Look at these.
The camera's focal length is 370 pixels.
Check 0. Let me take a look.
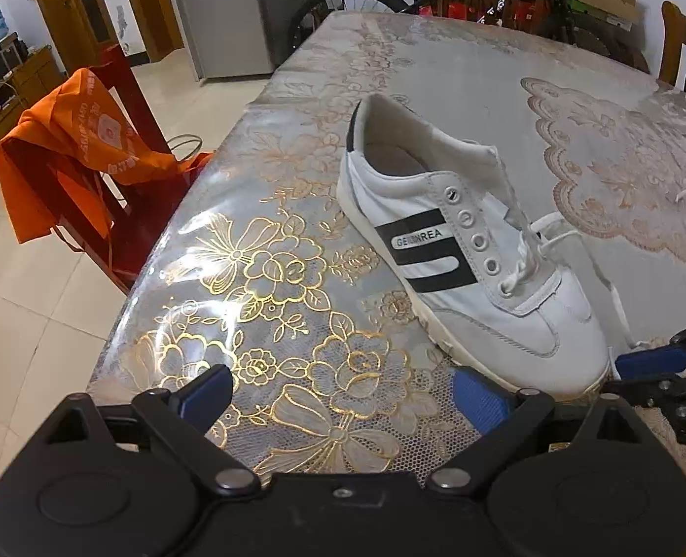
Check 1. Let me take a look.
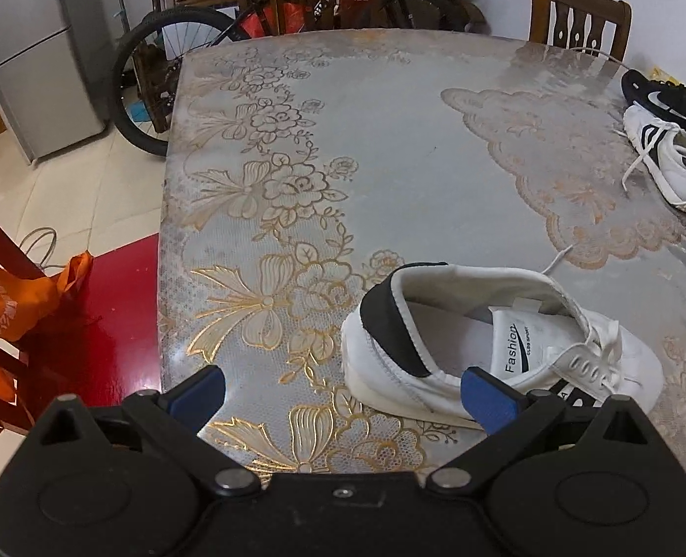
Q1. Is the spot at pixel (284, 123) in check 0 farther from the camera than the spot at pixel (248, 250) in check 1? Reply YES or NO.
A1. YES

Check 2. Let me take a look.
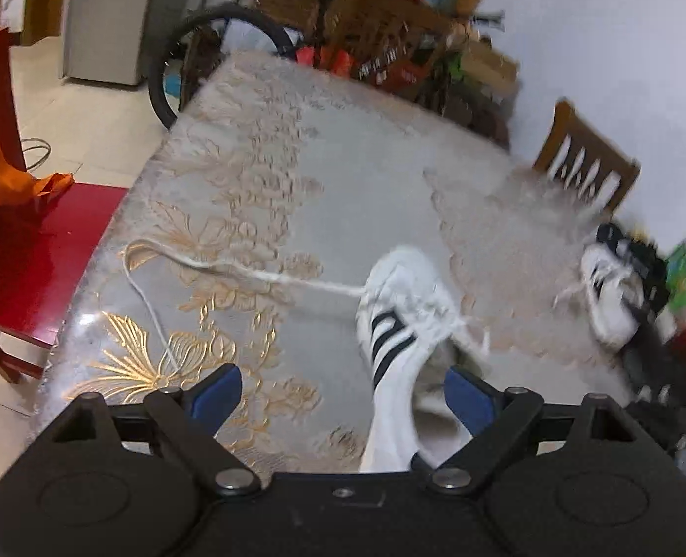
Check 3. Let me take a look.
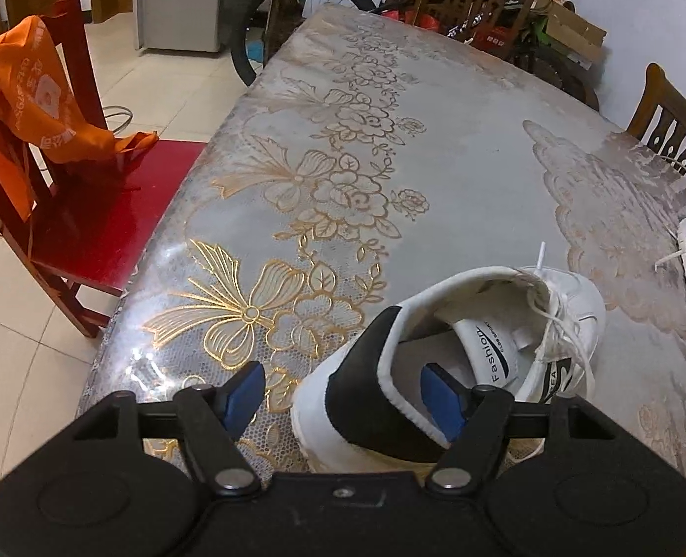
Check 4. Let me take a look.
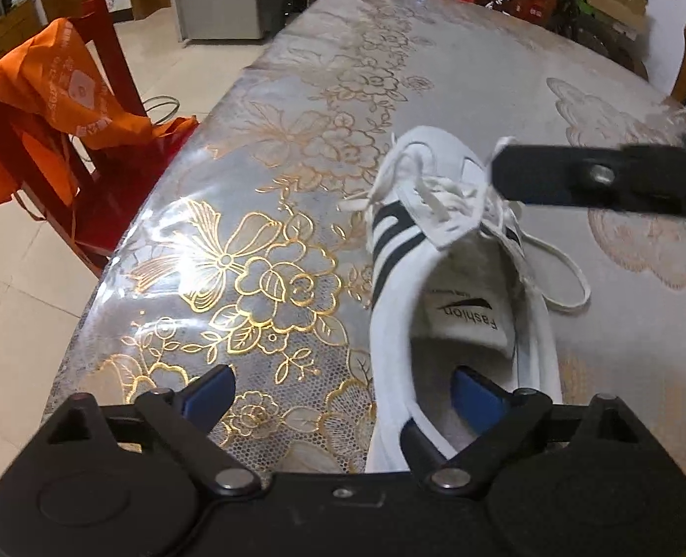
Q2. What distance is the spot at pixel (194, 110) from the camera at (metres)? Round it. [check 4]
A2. roughly 1.40 m

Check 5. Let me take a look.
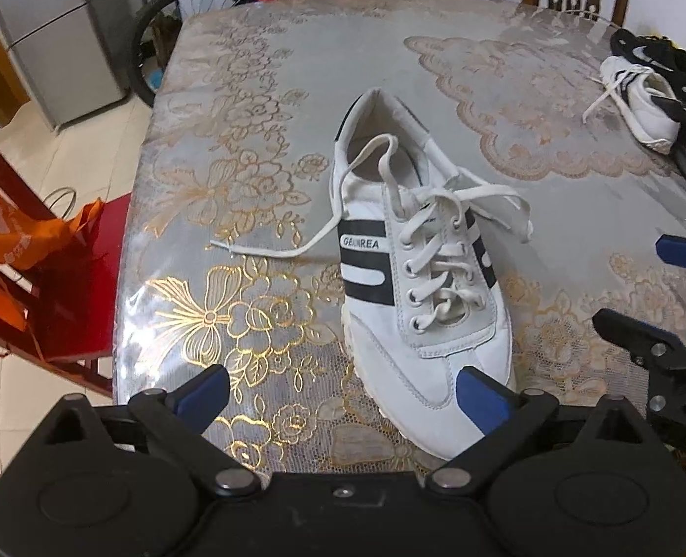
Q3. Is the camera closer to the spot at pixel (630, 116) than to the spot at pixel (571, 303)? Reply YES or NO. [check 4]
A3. NO

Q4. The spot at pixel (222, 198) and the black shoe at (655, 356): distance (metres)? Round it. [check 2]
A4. roughly 0.59 m

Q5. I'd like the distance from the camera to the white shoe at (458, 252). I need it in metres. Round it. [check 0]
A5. roughly 0.18 m

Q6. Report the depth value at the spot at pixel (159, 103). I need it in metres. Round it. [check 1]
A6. roughly 1.43 m

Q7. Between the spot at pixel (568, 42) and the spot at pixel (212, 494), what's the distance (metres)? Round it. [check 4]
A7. roughly 0.77 m

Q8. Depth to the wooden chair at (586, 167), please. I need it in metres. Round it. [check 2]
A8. roughly 0.86 m

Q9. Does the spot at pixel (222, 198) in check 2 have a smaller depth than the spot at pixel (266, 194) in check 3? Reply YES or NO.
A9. NO

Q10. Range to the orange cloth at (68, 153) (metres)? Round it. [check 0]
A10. roughly 0.52 m

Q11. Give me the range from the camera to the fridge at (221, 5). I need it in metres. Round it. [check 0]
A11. roughly 1.50 m

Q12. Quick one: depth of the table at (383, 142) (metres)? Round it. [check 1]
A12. roughly 0.35 m

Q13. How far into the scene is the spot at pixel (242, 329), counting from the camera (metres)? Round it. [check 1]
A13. roughly 0.24 m

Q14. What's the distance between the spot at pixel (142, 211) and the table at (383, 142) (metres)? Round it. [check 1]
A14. roughly 1.23 m

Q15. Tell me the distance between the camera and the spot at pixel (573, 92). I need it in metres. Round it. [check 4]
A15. roughly 0.36 m

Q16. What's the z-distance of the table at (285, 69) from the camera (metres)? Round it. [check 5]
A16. roughly 0.39 m

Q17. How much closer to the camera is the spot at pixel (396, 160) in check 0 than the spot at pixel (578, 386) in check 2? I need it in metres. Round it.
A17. 0.15 m

